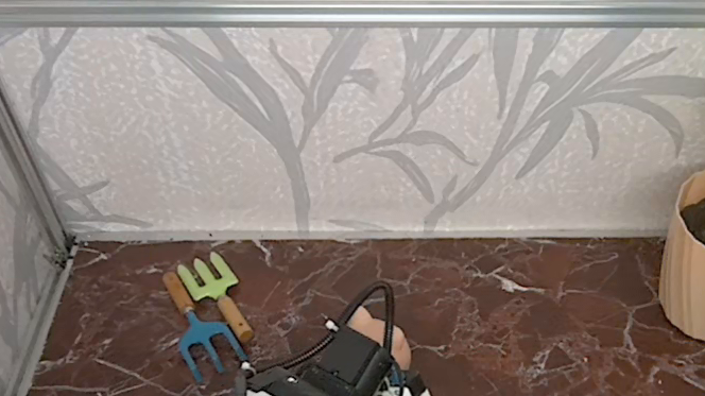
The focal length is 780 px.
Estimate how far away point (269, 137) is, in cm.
113.1
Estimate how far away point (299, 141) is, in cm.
114.2
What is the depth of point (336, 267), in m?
1.199
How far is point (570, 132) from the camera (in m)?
1.132
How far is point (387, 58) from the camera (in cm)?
103.5
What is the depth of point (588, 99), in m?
1.087
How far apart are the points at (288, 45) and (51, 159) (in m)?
0.411
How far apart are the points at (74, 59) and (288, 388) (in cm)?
63.5
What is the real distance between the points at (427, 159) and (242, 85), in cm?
28.7
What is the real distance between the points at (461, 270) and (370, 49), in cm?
35.4
